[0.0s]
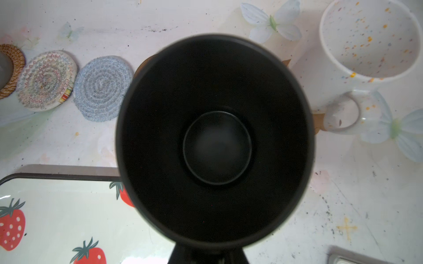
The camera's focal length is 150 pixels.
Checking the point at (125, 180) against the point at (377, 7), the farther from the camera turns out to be the point at (377, 7).
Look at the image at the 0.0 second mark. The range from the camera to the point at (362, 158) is 211 mm.
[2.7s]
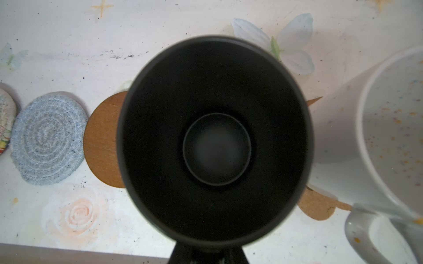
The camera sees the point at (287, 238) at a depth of 161 mm.
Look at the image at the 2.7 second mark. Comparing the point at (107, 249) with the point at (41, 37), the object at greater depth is the point at (41, 37).
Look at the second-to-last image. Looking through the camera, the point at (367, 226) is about 195 mm away.
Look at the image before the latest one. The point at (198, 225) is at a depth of 74 mm.
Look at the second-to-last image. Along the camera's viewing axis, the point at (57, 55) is 259 mm out.
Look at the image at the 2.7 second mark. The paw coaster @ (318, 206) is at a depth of 159 mm.
